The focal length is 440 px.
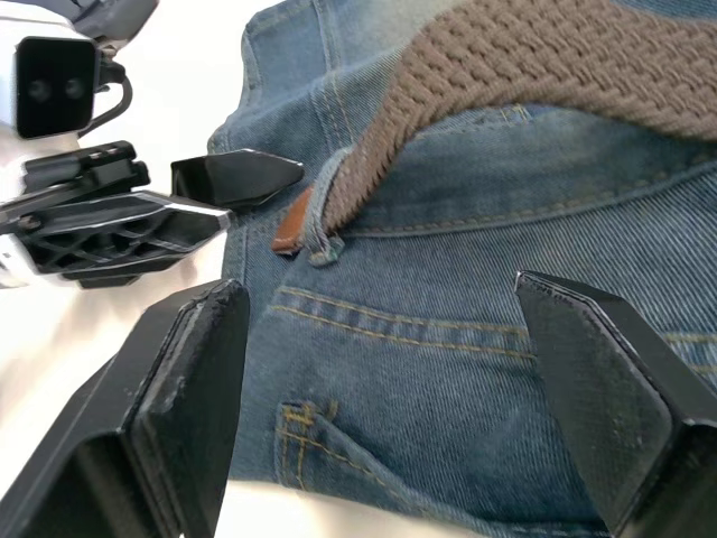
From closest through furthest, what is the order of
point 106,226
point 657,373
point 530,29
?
point 657,373
point 530,29
point 106,226

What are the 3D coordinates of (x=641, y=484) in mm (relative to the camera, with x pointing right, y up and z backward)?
(40, -31, -61)

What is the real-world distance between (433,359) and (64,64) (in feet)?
0.611

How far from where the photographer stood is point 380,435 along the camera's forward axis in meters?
0.122

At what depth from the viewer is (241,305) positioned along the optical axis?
9.2 cm

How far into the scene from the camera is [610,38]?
10.2 centimetres

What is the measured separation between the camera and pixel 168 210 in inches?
5.83

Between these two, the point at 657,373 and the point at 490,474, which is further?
the point at 490,474

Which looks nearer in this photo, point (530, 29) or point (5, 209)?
point (530, 29)

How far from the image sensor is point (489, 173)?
0.466ft

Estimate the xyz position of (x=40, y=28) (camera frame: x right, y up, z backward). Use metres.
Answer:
(-0.125, 0.093, -0.171)

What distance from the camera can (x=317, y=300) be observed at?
0.524 feet

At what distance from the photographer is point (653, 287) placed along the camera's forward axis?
0.105 metres

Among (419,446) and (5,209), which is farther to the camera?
(5,209)

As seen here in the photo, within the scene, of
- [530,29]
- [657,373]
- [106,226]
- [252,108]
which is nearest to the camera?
[657,373]

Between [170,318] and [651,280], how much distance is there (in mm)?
108

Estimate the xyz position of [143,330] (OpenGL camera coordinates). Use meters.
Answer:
(-0.034, -0.010, -0.069)

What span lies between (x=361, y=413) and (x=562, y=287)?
2.80 inches

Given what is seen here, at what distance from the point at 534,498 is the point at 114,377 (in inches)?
3.53

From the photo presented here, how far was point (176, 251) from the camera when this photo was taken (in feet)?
0.511

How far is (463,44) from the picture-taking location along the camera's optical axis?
10.5cm

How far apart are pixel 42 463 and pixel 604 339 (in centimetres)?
8.0

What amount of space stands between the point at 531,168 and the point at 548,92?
0.124 feet
